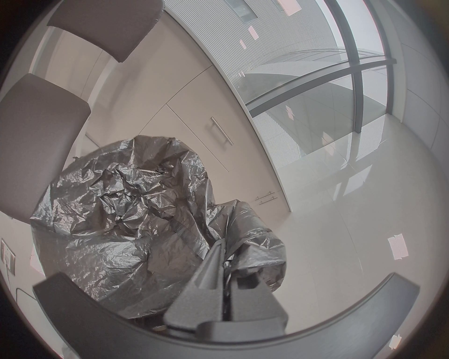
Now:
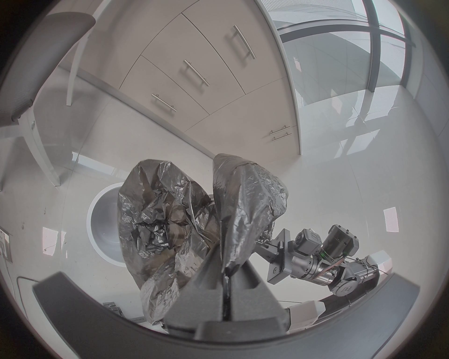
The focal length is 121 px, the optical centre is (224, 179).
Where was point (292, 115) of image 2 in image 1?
[275, 183]
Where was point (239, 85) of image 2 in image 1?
[222, 165]
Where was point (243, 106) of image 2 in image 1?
[228, 180]
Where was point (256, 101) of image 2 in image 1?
[239, 176]
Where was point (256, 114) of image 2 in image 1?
[240, 186]
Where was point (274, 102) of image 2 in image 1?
[256, 175]
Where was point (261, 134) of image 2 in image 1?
[248, 200]
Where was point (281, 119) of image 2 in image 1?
[265, 187]
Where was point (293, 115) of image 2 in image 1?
[276, 183]
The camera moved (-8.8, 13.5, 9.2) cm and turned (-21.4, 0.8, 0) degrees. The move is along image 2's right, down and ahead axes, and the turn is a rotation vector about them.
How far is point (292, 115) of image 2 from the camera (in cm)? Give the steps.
In image 1: (275, 183)
Lens distortion: too large to triangulate
Depth by eye ≈ 62.4 cm
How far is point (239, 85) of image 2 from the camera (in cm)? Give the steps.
In image 1: (222, 165)
Lens distortion: too large to triangulate
Depth by eye ≈ 47.1 cm
